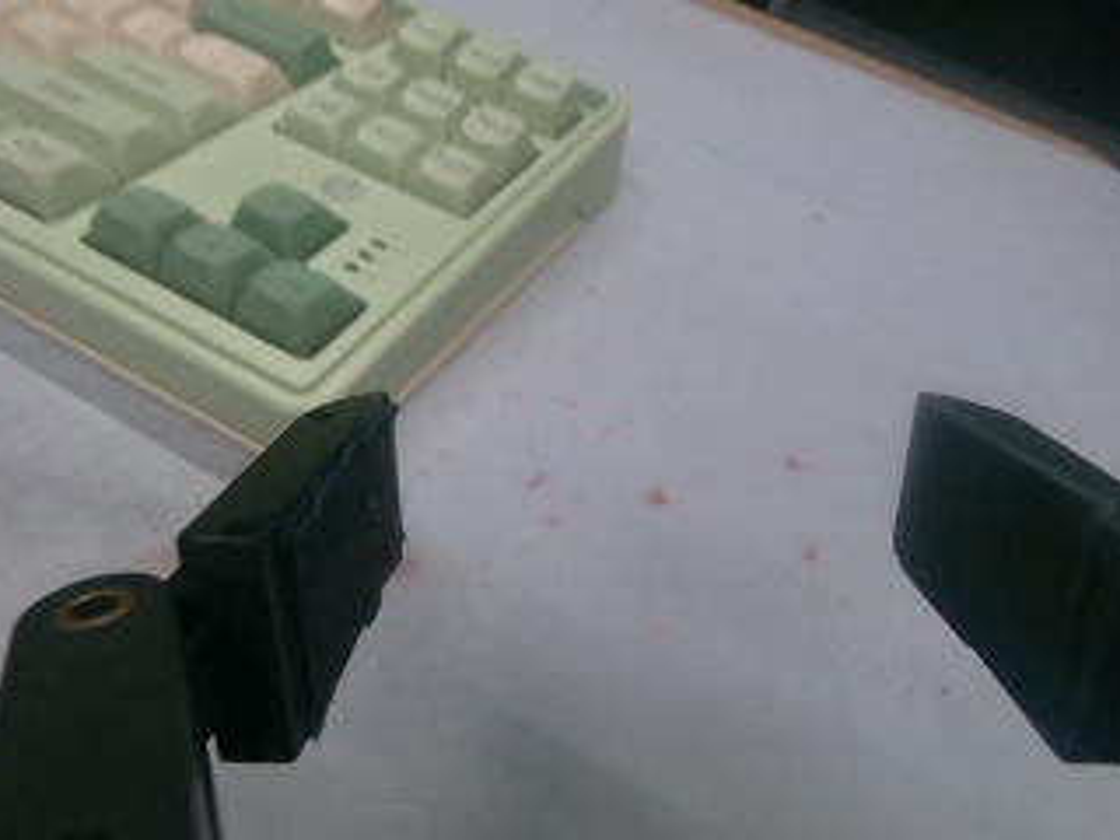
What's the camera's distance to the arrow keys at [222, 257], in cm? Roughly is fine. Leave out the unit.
15
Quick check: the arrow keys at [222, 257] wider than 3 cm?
nope
